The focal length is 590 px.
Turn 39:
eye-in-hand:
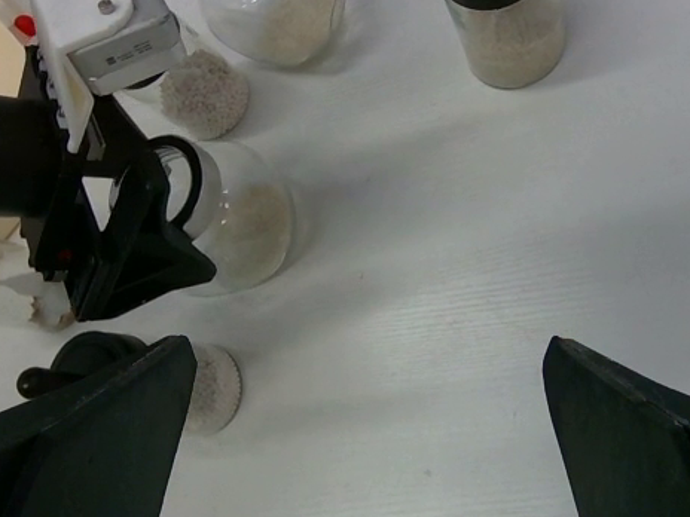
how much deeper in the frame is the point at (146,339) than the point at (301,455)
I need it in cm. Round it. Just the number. 7
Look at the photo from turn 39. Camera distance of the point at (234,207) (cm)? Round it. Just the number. 38
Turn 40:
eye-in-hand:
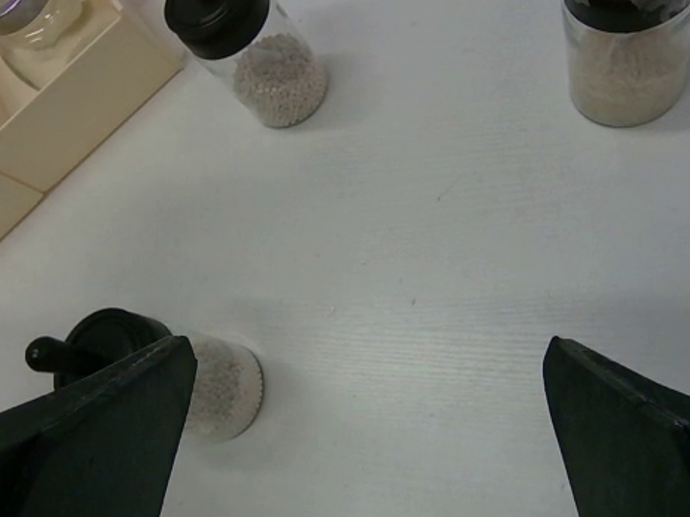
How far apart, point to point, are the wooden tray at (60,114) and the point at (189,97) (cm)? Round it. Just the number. 10
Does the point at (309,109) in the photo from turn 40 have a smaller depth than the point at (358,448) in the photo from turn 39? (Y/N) N
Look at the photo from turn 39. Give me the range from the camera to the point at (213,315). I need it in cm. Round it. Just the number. 43
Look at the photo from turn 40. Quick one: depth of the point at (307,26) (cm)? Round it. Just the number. 46
